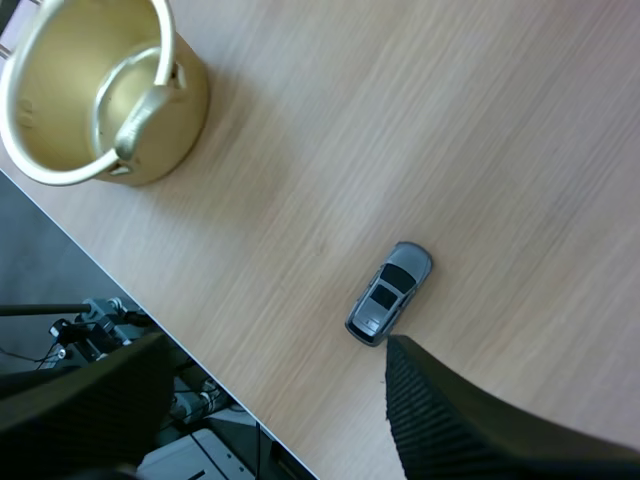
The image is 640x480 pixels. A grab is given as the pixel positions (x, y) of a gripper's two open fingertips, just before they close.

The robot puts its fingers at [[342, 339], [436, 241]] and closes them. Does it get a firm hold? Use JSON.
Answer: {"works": true}

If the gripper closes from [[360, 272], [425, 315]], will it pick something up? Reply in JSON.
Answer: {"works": true}

